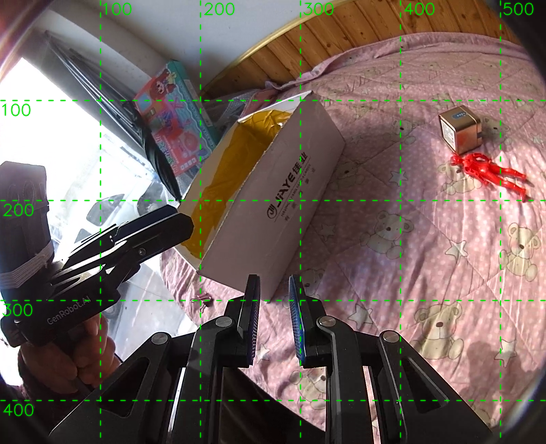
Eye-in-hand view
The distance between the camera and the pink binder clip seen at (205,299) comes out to 14.5 inches.
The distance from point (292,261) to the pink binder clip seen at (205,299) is 7.6 inches.
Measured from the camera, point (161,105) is 28.4 inches away.
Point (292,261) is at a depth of 11.6 inches.
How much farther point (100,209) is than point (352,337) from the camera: 138.0 inches.
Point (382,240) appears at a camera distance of 8.7 inches.
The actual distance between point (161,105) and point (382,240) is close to 37.6 inches.
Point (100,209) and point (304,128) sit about 201.1 inches from each other.
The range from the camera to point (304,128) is 10.7 inches.
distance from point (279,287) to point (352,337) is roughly 8.9 inches
